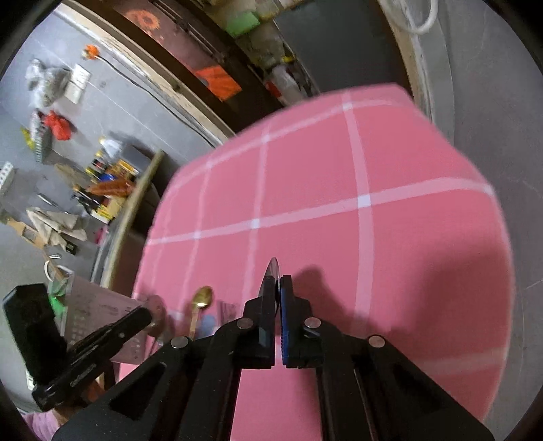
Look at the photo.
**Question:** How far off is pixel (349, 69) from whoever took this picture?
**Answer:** 0.68 metres

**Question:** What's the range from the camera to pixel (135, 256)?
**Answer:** 0.66 metres

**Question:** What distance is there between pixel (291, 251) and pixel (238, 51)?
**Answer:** 1.55 metres

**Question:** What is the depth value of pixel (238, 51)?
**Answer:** 1.04 metres

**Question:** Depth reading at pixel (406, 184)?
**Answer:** 0.10 metres

